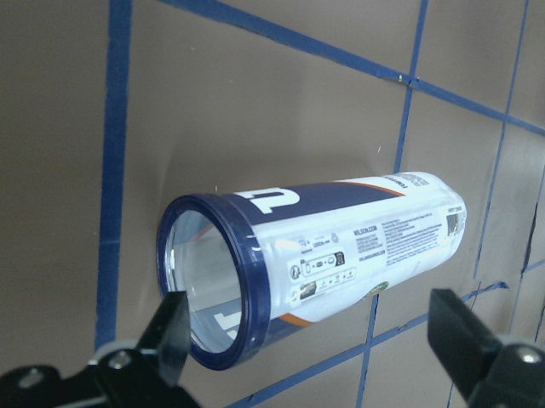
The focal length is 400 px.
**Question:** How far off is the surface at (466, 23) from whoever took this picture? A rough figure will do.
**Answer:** Looks like 38 cm.

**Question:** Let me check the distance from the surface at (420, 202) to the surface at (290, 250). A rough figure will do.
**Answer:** Estimated: 12 cm.

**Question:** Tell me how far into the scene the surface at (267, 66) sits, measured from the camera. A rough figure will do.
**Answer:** The camera is 23 cm from the surface at (267, 66).

